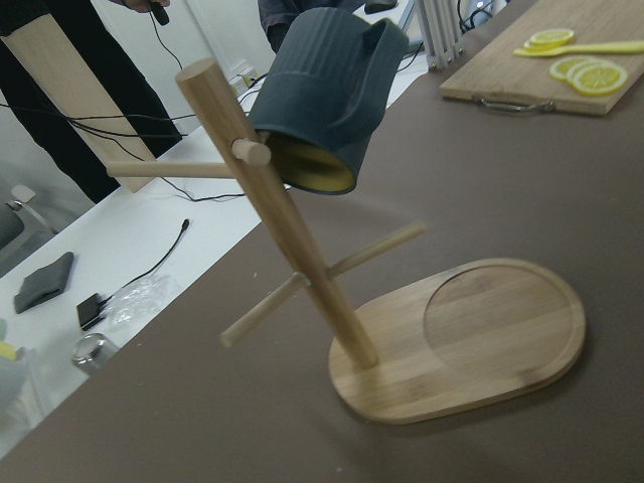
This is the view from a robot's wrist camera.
Q: how far away is pixel [27, 309] from pixel [440, 246]
Use inches.
A: 32.9
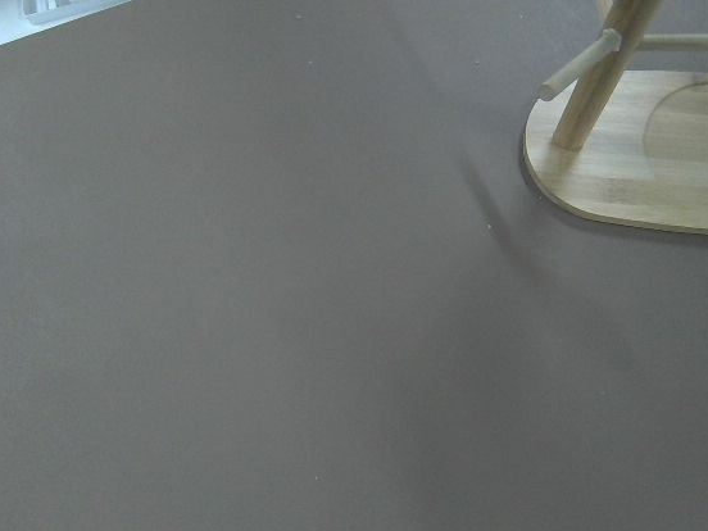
Q: how far away is pixel [620, 55] from pixel [466, 316]
Use inches.
A: 7.7
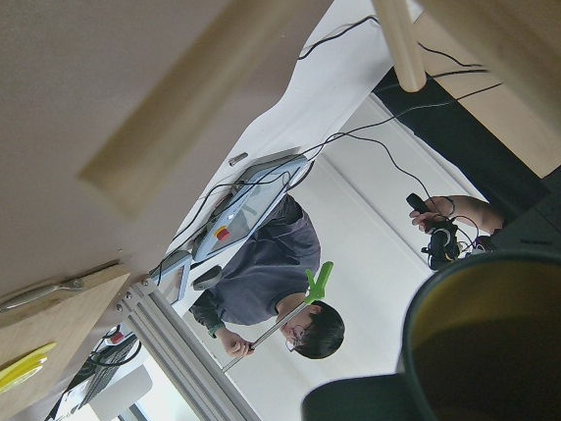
Q: how far away is pixel [74, 105] from pixel [65, 118]
Use inches.
A: 0.4
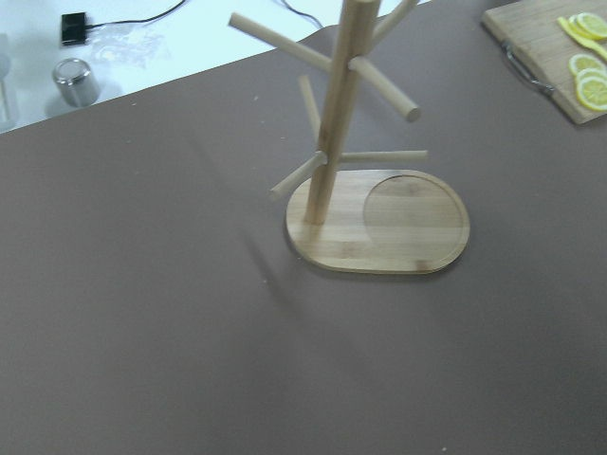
Q: how far away is pixel [248, 81] from pixel [259, 243]
Use inches.
A: 10.0
